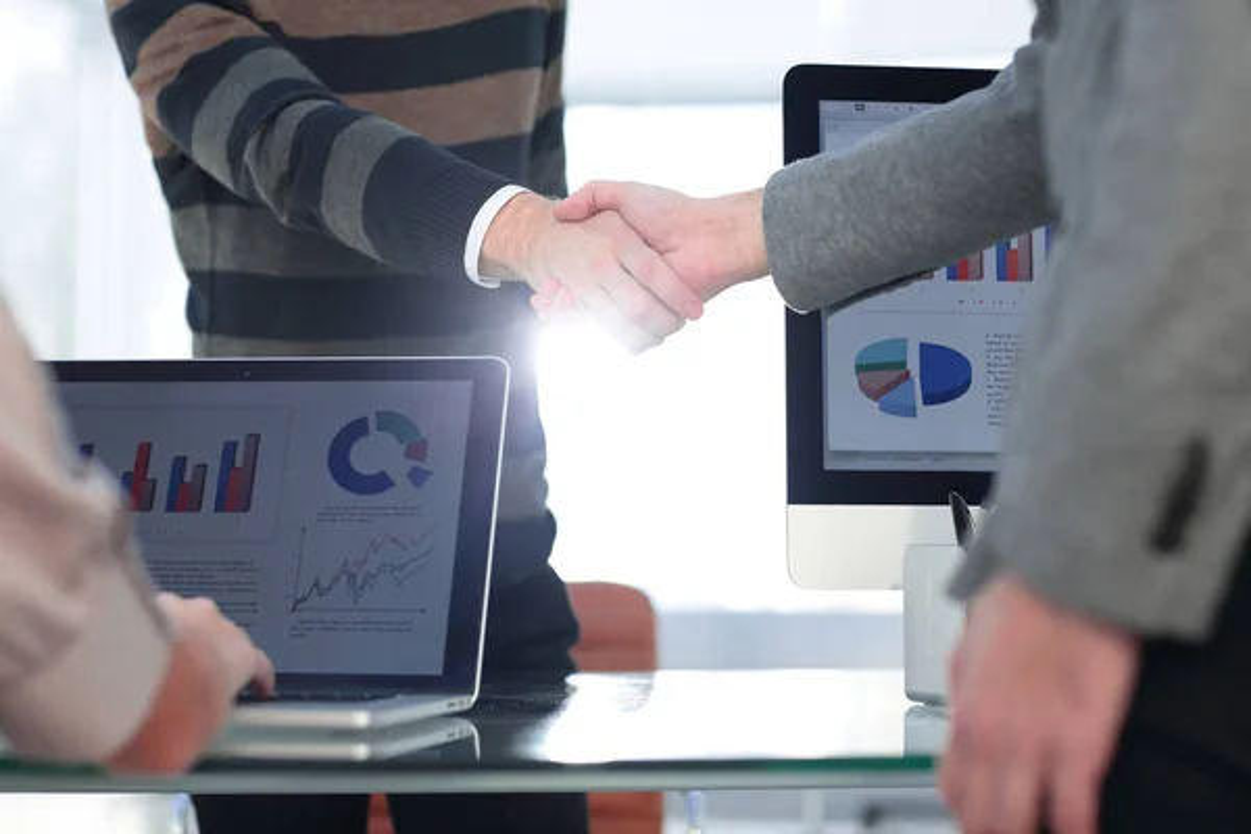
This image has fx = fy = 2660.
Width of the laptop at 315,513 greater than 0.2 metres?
Yes
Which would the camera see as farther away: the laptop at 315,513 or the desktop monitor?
The desktop monitor
